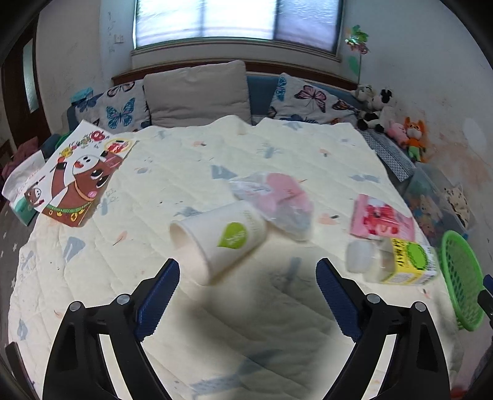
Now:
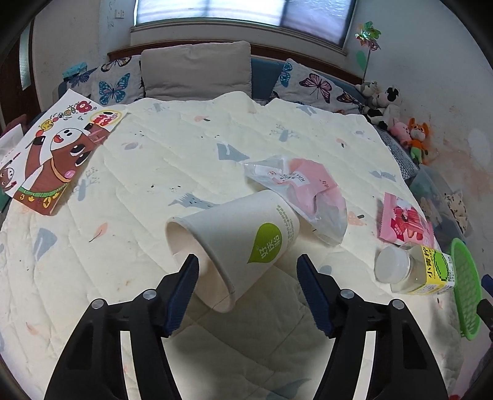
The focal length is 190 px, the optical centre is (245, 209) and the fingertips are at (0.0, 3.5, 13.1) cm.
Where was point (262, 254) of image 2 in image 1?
[229, 242]
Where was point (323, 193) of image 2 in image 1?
[289, 199]
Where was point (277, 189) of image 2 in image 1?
[249, 199]
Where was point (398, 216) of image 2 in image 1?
[370, 213]
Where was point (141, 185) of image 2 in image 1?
[152, 202]
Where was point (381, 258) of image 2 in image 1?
[350, 251]
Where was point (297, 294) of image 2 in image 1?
[271, 280]
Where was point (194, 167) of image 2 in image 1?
[192, 186]
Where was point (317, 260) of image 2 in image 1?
[289, 253]
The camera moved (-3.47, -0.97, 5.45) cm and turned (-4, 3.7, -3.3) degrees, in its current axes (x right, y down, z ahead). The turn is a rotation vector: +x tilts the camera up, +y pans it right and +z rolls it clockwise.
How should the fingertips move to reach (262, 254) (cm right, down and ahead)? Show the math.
Same point in image 1: (229, 242)
Lens distortion: small
With the camera's turn undone = (229, 242) rotated by (4, -3.7, 3.3) degrees = (215, 227)
Parallax in x = 215 - 262 = -47 px
Pixels from centre = 215 - 245 = -30 px
Depth = (focal length * move right - pixels from centre * move ahead) / parallax = (190 * (-3.47) - (-30) * 5.45) / (-47) = (-659.3 - (-163.5)) / (-47) = -495.8 / (-47) = 10.5 cm
Right of the camera = (x - centre x) * depth / focal length = (262 - 245) * 10.5 / 190 = 0.9 cm
Down from the camera = (y - centre y) * depth / focal length = (254 - 209) * 10.5 / 190 = 2.5 cm
From the fingertips = (right, down, depth) - fingertips = (0.9, 2.5, 10.5) - (0.0, 3.5, 13.1) = (0.9, -1.0, -2.6) cm
Between the fingers? maybe
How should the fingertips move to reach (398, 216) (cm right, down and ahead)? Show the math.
Same point in image 1: (370, 213)
Lens distortion: too large to triangulate
Depth: about 18.8 cm
Right of the camera: about 19.8 cm
Down from the camera: about 0.9 cm
From the fingertips = (right, down, depth) - fingertips = (19.8, 0.9, 18.8) - (0.0, 3.5, 13.1) = (19.8, -2.6, 5.7) cm
Between the fingers? no
